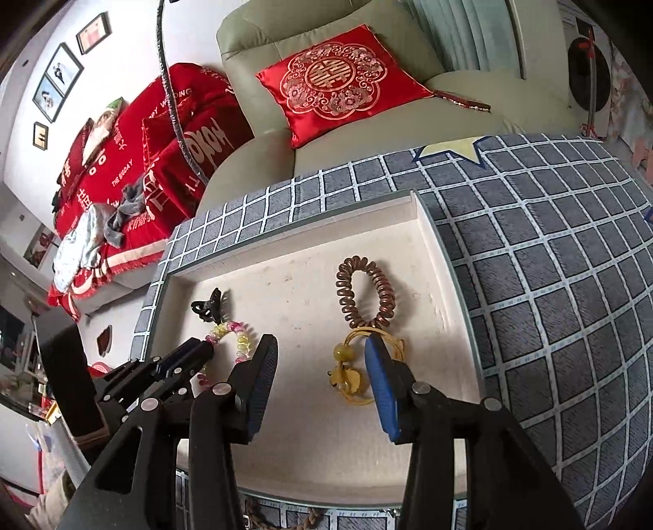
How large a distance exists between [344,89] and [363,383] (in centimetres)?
68.3

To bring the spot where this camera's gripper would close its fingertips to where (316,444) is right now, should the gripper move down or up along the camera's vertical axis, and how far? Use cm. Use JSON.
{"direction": "down", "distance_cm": 7.7}

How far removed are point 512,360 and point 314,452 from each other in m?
0.147

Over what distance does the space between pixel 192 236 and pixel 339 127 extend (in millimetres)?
455

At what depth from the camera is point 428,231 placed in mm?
175

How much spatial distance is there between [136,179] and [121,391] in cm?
162.0

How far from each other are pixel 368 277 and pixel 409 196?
75 millimetres

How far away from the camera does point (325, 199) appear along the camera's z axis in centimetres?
27.3

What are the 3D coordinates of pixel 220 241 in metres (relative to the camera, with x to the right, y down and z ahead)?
(-0.135, -0.050, 0.320)

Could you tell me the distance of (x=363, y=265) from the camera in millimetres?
186

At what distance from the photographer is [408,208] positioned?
0.197 m

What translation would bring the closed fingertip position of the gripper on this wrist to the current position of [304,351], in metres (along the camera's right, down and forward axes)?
(-0.013, 0.019, 0.055)

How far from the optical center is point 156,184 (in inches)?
25.52

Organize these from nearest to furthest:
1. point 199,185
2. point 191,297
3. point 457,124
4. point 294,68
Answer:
1. point 191,297
2. point 457,124
3. point 294,68
4. point 199,185

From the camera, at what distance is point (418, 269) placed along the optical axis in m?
0.182

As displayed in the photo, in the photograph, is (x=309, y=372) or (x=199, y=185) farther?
(x=199, y=185)

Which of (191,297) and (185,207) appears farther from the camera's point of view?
(185,207)

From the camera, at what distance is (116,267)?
0.996m

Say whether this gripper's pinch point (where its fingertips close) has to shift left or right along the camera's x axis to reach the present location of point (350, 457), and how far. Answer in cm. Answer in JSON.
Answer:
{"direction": "right", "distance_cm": 1.9}

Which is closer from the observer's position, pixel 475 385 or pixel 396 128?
pixel 475 385

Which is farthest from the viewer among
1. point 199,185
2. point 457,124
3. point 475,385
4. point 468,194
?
point 199,185

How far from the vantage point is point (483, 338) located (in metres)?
0.139

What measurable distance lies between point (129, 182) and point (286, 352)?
172.6 cm

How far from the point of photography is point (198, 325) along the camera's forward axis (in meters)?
0.247

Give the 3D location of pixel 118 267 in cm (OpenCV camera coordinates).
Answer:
(-104.7, -5.6, 99.4)

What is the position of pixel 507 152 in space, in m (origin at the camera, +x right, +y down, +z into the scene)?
(0.217, -0.146, 0.201)

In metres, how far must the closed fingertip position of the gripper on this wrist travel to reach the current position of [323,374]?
0.051
